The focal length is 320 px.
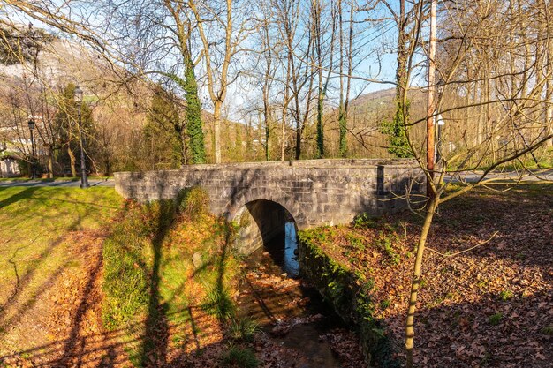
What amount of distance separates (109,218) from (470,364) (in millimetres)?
11042

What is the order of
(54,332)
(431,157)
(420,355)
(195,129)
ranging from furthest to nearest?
(195,129), (431,157), (54,332), (420,355)

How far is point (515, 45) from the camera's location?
3.54 m

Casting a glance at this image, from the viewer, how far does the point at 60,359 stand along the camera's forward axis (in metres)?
5.38

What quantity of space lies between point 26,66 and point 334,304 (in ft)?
24.6

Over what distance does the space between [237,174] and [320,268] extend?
4.87 metres

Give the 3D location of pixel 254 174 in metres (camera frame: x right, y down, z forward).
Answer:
(-0.78, -0.35, 11.46)

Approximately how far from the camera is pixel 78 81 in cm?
470

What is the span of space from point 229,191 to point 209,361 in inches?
262

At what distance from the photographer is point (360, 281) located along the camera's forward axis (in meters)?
6.93

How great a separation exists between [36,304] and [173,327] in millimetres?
2703

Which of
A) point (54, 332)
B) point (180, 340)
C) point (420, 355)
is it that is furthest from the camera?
point (180, 340)

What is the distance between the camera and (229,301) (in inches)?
341

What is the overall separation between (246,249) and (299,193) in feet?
11.8

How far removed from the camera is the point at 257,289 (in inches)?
388

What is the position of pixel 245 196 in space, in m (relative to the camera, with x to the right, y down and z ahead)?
(-1.16, 0.46, 11.81)

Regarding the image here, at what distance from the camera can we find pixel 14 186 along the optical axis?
15000 millimetres

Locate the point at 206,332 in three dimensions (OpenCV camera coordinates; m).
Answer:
(-1.62, 3.43, 7.36)

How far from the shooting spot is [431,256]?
7.13 metres

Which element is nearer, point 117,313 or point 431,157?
point 117,313

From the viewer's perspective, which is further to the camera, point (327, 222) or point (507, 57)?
point (327, 222)

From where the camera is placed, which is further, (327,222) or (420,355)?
(327,222)

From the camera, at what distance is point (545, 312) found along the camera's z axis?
4594 mm
